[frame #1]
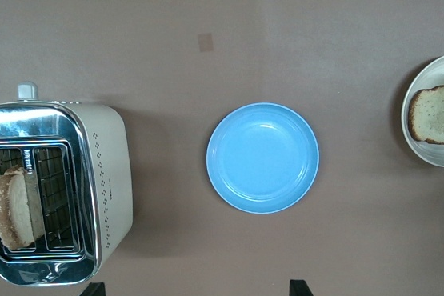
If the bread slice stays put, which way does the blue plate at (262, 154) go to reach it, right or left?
right
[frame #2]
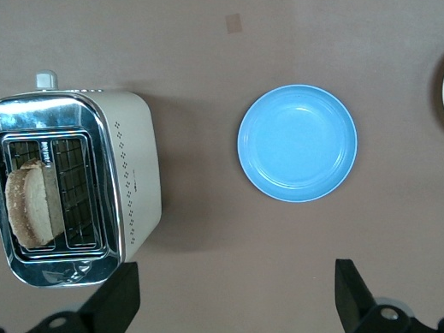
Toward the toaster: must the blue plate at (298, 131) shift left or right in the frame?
left
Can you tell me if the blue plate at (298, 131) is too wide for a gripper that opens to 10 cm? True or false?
true
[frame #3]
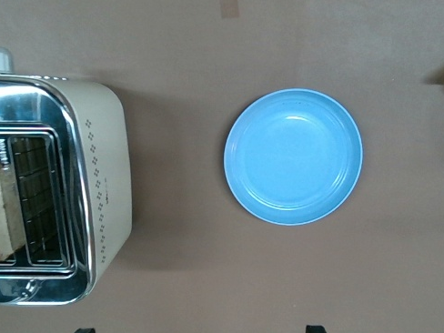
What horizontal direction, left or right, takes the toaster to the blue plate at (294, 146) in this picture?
right
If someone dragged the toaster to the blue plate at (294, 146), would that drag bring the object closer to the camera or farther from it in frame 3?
farther
